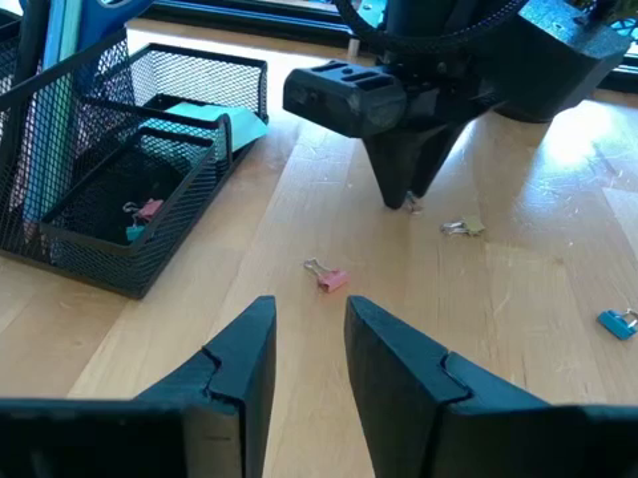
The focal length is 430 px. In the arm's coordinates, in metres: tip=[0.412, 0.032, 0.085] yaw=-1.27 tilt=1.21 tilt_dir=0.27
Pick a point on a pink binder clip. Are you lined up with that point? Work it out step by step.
Pink binder clip: pixel (326, 276)
Spot straight below the gripper: (279, 466)
Error right in the image ≈ 0.028 m
Error up in the image ≈ 0.101 m
Image right, in the arm's axes = (cos(yaw), sin(yaw)) = (cos(-1.27), sin(-1.27)) = (0.296, -0.955)
Image up, in the arm's axes = (-sin(yaw), cos(yaw)) = (0.955, 0.296)
Move = error right × image right + error up × image up = 0.028 × (0.296, -0.955) + 0.101 × (0.955, 0.296) = (0.105, 0.003) m
Goal = tip + move = (0.412, 0.032) + (0.105, 0.003) = (0.517, 0.035) m
Distance to move = √(0.105² + 0.003²) = 0.105 m
Lined up (within 0.02 m)? 0.105 ≥ 0.02, so no
